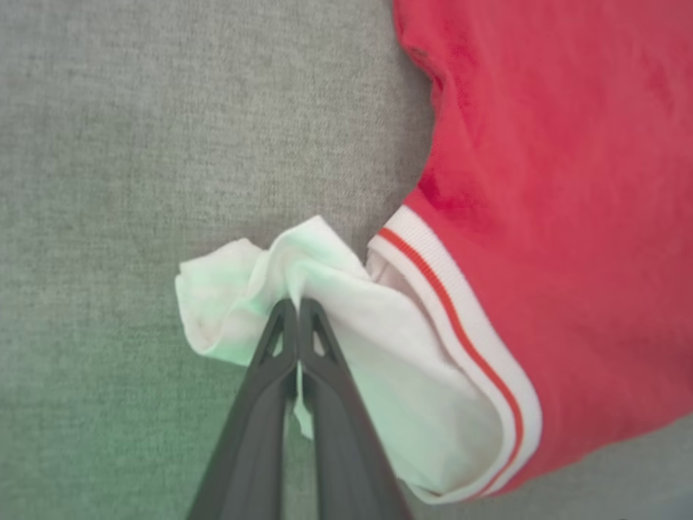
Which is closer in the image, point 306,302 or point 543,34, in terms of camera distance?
point 306,302

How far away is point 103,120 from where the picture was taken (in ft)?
0.313

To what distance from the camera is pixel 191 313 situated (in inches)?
3.84

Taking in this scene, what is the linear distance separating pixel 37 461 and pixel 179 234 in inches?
2.96

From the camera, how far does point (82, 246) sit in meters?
0.093

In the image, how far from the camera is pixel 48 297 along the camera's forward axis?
0.294 feet

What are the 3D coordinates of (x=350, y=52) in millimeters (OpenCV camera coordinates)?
(1, -74, 125)

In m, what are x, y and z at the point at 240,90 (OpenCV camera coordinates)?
(-0.034, -0.055, 0.110)

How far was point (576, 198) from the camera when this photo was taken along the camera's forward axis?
0.171 metres

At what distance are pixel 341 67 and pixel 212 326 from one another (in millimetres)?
98

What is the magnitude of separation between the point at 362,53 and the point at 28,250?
0.410 ft

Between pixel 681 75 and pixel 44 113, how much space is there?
298mm

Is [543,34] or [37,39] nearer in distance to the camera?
[37,39]

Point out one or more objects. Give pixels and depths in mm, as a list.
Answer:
- grey fabric-covered bench (24, 181): 88 mm

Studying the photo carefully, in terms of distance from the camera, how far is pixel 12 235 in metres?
0.087

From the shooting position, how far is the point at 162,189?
0.329 feet

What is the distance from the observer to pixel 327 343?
0.084m

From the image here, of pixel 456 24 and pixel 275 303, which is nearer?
pixel 275 303
